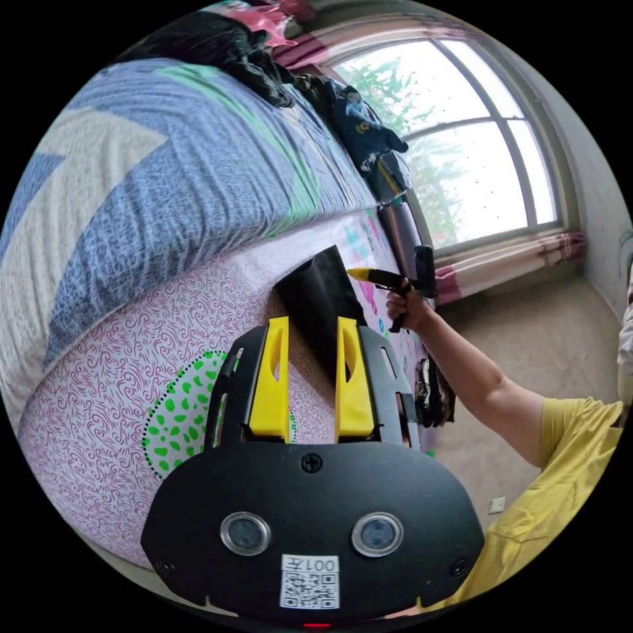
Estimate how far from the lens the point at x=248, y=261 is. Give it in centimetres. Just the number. 21.3
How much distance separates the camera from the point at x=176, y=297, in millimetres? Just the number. 134
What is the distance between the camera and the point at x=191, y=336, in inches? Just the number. 5.5
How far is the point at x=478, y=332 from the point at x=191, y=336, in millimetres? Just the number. 2167
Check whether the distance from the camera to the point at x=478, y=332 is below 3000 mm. yes
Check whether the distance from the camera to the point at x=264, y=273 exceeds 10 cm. yes
